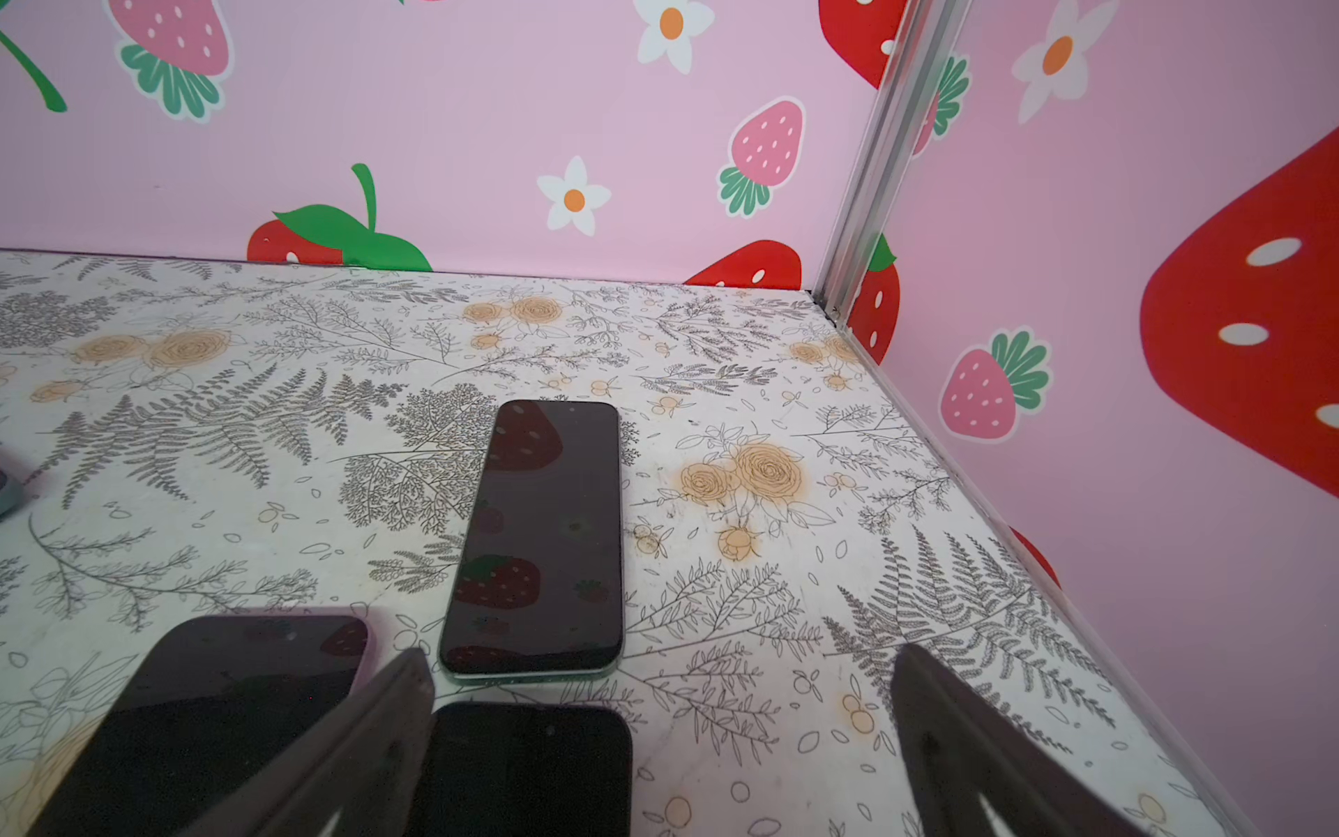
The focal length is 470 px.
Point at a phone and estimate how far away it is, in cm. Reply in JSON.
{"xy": [532, 623], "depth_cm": 18.9}
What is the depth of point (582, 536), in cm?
22.2
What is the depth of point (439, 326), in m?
0.347
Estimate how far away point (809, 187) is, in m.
0.453
